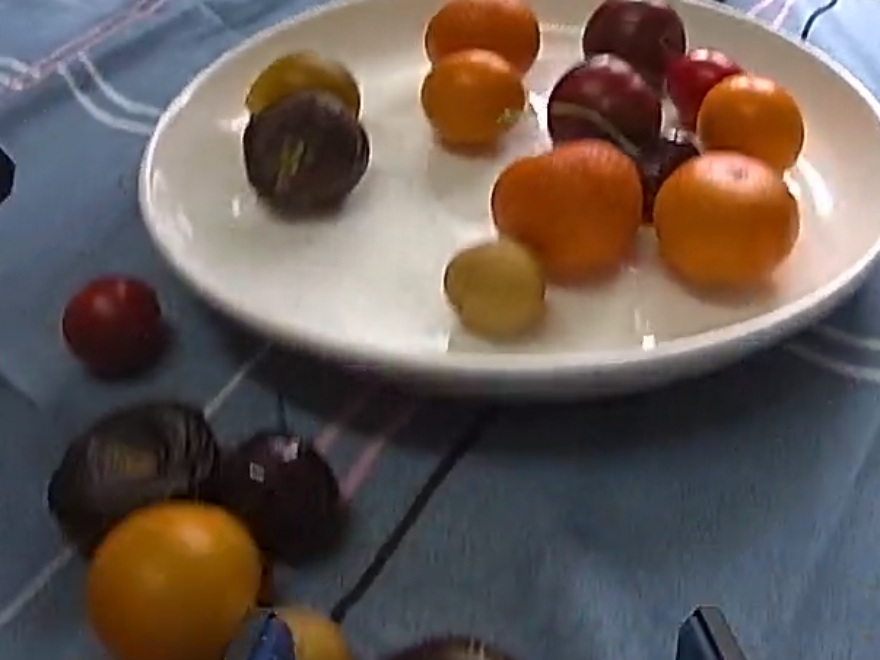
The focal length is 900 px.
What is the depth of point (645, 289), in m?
0.263
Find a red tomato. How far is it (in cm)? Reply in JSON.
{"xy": [113, 324], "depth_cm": 24.7}
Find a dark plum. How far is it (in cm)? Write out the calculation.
Pixel: (280, 497)
Endpoints: (237, 447), (338, 548)
Size in pixels = √((338 - 237)² + (548 - 447)²) = 143 px
Real size ≈ 3.4 cm
Depth = focal length × real size / size in pixels = 900 × 3.4 / 143 = 21.4 cm
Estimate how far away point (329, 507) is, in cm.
20.5
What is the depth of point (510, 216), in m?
0.256
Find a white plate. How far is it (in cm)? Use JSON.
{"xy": [835, 270], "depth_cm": 23.4}
